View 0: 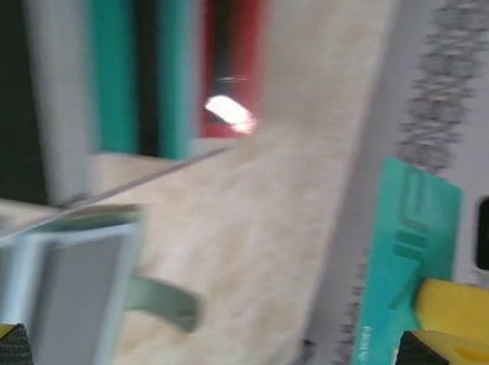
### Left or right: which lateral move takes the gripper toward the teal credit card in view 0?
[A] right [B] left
[A] right

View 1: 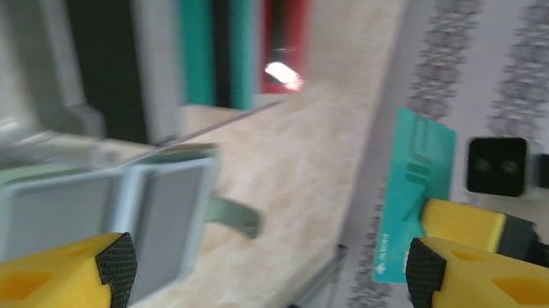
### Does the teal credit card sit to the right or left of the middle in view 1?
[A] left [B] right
[B] right

